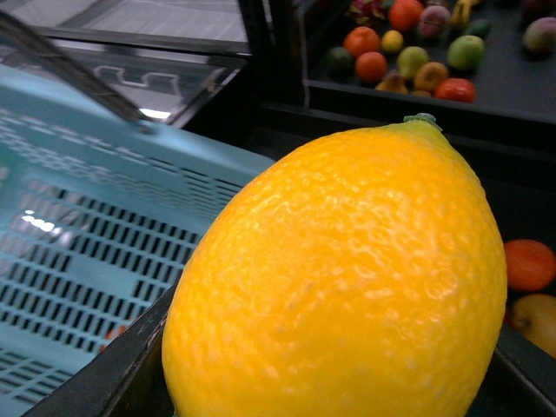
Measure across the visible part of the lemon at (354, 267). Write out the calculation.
Actual size: about 6.3 cm
Edges: (186, 267), (505, 267)
Apparent size = 505 - 186 = 319 px
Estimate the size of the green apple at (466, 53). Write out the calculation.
Actual size: about 8.8 cm
Edges: (466, 35), (466, 70)
Apparent size = 70 - 35 = 35 px
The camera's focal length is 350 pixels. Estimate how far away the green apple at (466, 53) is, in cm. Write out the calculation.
Depth = focal length * actual size / apparent size = 350 * 8.8 / 35 = 88.0 cm
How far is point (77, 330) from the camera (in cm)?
40.0
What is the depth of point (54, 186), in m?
0.443
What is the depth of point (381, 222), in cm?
5.9
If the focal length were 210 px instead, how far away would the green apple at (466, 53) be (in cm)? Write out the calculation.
Depth = focal length * actual size / apparent size = 210 * 8.8 / 35 = 52.8 cm
